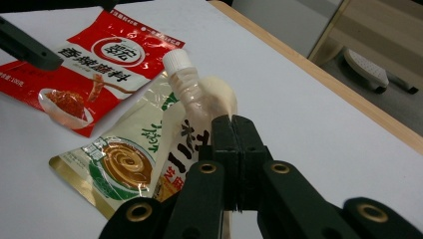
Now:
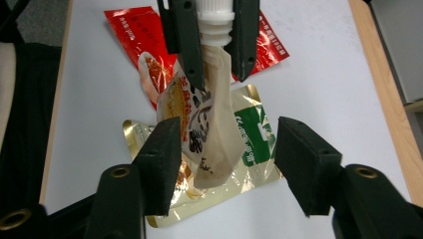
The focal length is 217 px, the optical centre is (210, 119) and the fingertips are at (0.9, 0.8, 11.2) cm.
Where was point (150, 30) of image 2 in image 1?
[38, 70]
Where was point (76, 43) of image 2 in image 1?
out of view
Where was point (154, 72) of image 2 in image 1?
[62, 102]
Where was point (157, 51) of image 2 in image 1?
[55, 83]
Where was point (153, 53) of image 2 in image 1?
[51, 86]
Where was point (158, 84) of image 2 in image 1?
[72, 109]
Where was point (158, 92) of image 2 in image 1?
[79, 117]
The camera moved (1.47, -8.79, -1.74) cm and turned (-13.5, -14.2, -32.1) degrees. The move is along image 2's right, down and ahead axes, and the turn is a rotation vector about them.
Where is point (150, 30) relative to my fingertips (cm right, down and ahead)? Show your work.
Same point in image 1: (38, 70)
Lens distortion: small
Without the rotation = (38, 70) rotated by (13.5, 14.2, 32.1) degrees = (158, -47)
Disparity in y = -47 - 30 = -77 px
Pixels from centre = -47 - 119 = -166 px
Depth = (focal length × move down - pixels from centre × move ahead) / disparity = (217 × (-8.79) - (-166) × (-1.74)) / (-77) = (-1907.43 - 288.84) / (-77) = -2196.27 / (-77) = 28.5 cm
Right of the camera ≈ -8.0 cm
Down from the camera ≈ -11.9 cm
Offset = (right, down, depth) - fingertips = (-8.0, -11.9, 28.5) - (0.9, 0.8, 11.2) = (-8.9, -12.7, 17.3) cm
Would the fingertips close on that exact spot? no
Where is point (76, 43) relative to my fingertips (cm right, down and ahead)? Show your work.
Same point in image 1: out of view, so can't triangulate
Depth by eye ≈ 27.4 cm
Right of the camera ≈ -17.1 cm
Down from the camera ≈ -9.8 cm
Offset = (right, down, depth) - fingertips = (-17.1, -9.8, 27.4) - (0.9, 0.8, 11.2) = (-18.0, -10.6, 16.2) cm
Would the fingertips close on that exact spot? no
